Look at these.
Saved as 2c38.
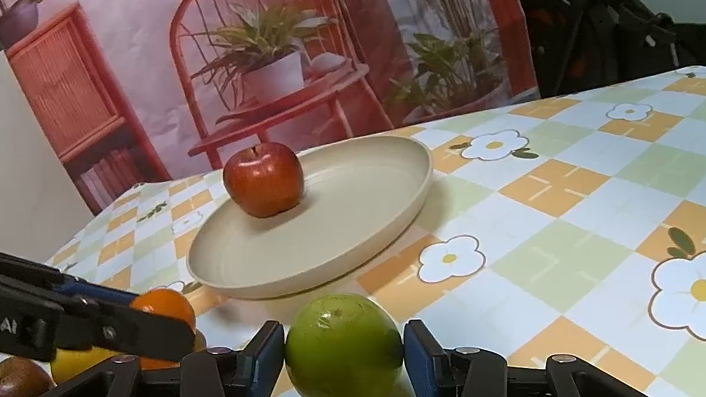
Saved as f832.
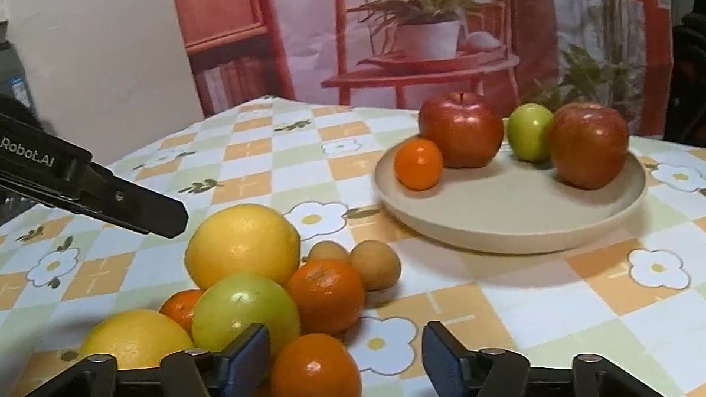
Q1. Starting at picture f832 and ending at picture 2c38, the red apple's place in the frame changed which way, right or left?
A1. Left

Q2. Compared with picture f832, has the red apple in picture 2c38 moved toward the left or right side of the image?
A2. Left

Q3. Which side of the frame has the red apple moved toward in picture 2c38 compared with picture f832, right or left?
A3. Left

